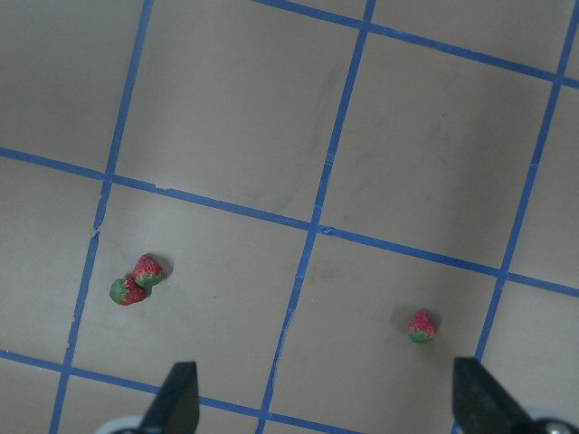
### Estimate the camera's range to pixel (156, 25). A rough figure will do.
47 cm

### At what distance from the camera does pixel (489, 151) appear? A rough figure will do.
49 cm

### Find the distance between pixel (108, 99) and the camera. A rough figure will do.
48 cm

### Let me know the depth of pixel (26, 33). A rough figure will do.
47 cm

### Any idea how far pixel (53, 390) is from pixel (489, 151)? A rough figure will do.
59 cm

